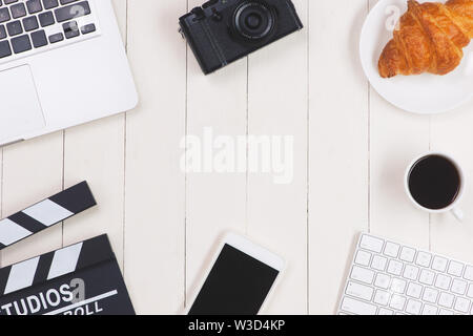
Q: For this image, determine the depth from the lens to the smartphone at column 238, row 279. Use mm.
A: Approx. 823 millimetres.
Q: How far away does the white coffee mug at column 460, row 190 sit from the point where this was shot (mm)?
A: Approx. 782 millimetres.
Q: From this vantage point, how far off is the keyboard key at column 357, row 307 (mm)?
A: Approx. 814 millimetres.
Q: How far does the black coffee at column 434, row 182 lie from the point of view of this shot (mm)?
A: Approx. 791 millimetres.
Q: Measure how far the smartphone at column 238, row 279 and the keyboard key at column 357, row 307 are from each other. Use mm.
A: Approx. 134 millimetres.
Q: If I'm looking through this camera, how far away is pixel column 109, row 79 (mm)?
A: Approx. 798 millimetres.
